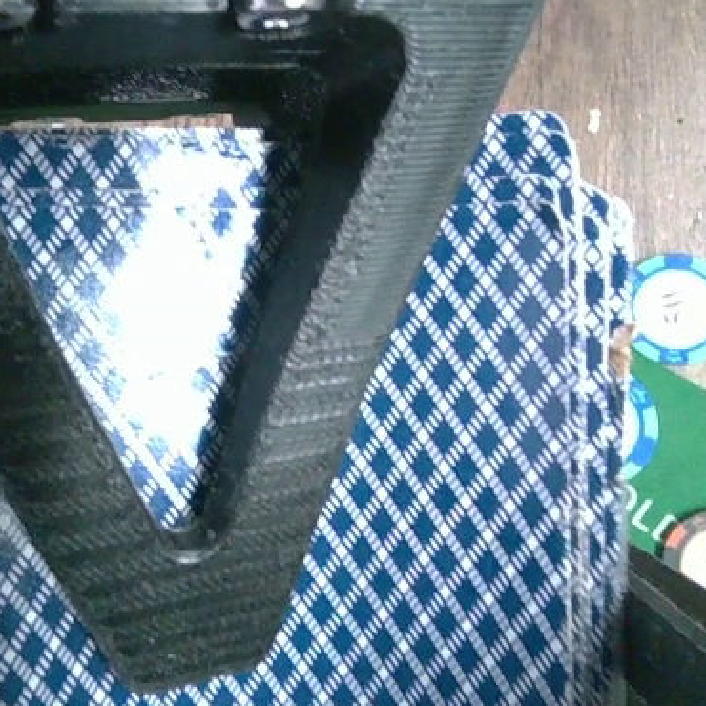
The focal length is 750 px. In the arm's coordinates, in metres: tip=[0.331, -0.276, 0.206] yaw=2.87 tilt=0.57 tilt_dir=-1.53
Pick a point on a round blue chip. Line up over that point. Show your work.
Round blue chip: pixel (684, 302)
Going straight down, the gripper lands at: (262, 567)
Gap right in the picture ≈ 0.116 m
Gap up in the picture ≈ 0.048 m
Picture right, in the arm's axes = (cos(yaw), sin(yaw)) = (cos(2.87), sin(2.87)) = (-0.963, 0.268)
Picture up, in the arm's axes = (-sin(yaw), cos(yaw)) = (-0.268, -0.963)
Move = gap right * picture right + gap up * picture up = 0.116 * (-0.963, 0.268) + 0.048 * (-0.268, -0.963) = (-0.125, -0.015) m
New position = tip + move = (0.331, -0.276) + (-0.125, -0.015) = (0.206, -0.291) m
Distance to move = sqrt((-0.125)^2 + (-0.015)^2) = 0.126 m
Lined up before the move (within 0.02 m)? 0.126 >= 0.02, so no
